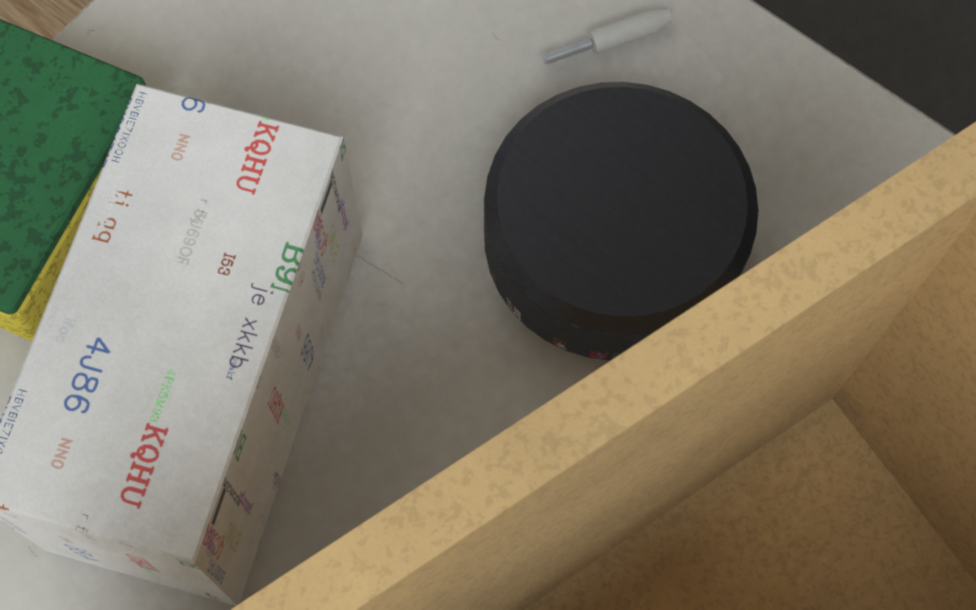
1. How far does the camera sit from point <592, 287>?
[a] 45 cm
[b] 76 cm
a
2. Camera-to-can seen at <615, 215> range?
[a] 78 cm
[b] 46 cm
b
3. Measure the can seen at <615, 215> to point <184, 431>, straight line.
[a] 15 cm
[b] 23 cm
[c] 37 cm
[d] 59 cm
a
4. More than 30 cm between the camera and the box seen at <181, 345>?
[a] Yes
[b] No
a
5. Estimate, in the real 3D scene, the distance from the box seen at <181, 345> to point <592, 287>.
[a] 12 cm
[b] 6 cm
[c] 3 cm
a
